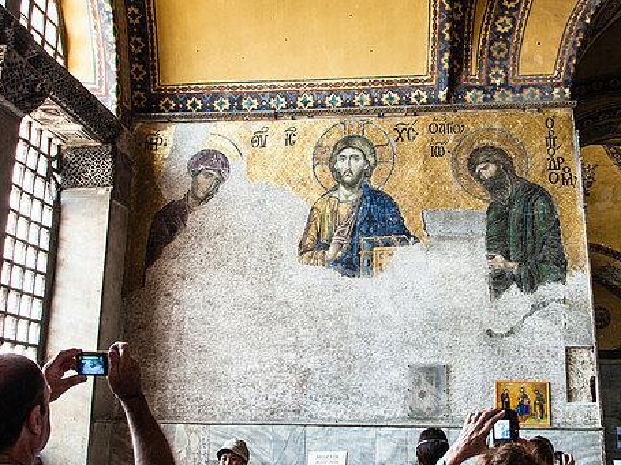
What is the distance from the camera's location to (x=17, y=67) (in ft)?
22.5

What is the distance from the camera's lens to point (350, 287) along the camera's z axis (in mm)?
8807

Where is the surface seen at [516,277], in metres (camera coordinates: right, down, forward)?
(2.46, 0.53, 8.48)

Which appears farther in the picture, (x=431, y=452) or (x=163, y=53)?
(x=163, y=53)

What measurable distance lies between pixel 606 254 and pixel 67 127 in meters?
15.3

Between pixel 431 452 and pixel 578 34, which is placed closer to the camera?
pixel 431 452

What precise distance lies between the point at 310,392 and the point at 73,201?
362 cm

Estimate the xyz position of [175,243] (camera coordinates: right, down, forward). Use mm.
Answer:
(-1656, 143, 9393)

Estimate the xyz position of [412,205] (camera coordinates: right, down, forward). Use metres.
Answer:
(1.28, -0.33, 8.95)

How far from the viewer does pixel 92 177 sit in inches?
354

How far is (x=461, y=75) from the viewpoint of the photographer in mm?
9279

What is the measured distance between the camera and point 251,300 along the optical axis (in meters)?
8.99

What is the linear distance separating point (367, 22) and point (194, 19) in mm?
2274

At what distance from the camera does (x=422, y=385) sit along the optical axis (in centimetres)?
833

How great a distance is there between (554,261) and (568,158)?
1.33 meters

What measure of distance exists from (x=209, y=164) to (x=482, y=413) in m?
7.59

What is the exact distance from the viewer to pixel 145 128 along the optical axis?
9882 millimetres

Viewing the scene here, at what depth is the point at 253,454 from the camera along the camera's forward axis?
8.33 m

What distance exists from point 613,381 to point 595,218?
7427mm

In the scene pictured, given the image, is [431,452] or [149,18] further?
[149,18]

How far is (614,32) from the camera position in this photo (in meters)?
12.0
